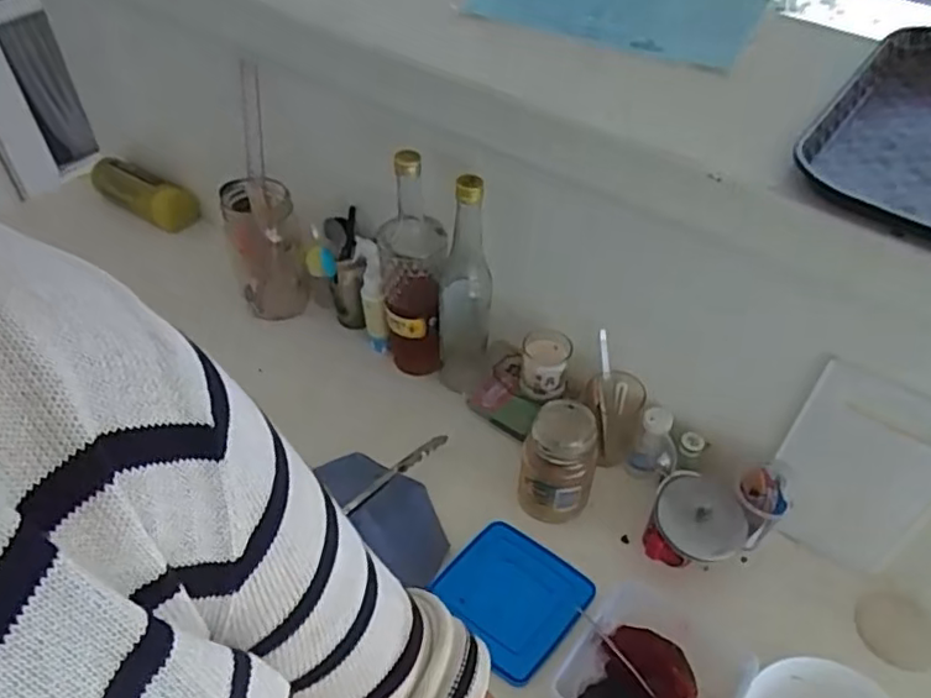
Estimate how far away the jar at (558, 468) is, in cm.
75.5
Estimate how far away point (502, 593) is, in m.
0.715
